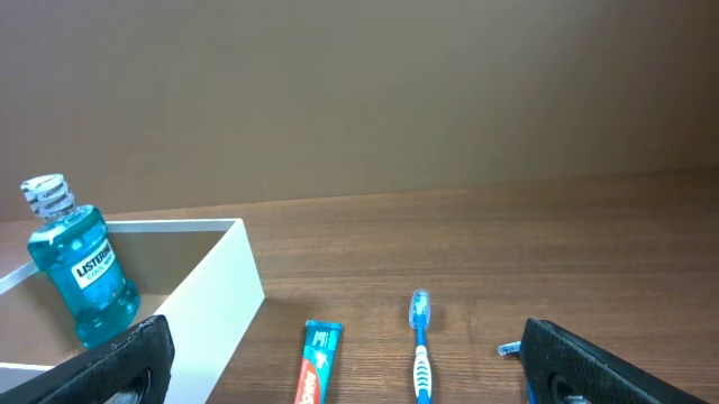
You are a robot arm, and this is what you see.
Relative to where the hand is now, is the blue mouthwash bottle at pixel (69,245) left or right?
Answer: Left.
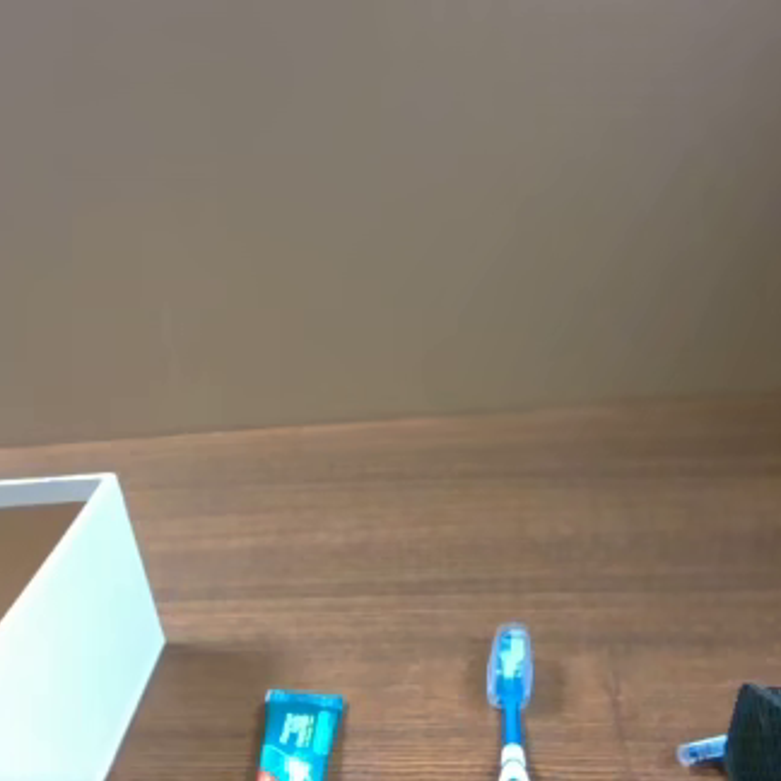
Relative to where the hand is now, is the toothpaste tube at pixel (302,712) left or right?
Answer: Left.
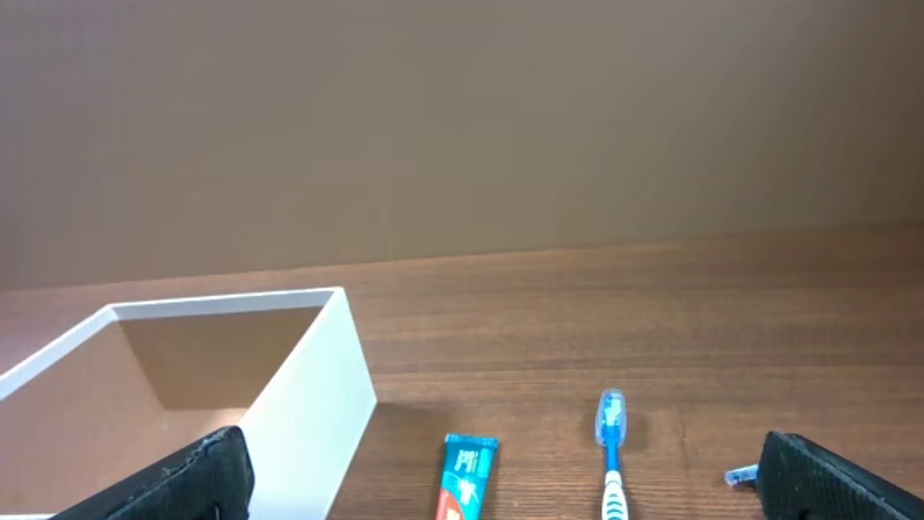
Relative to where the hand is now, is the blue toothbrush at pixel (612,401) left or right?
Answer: Right.
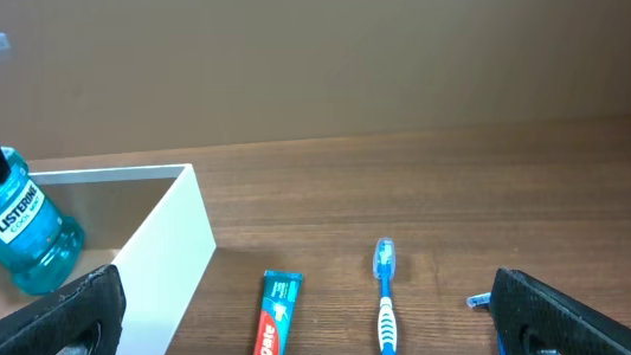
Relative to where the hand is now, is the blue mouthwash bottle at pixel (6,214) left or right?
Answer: Left.
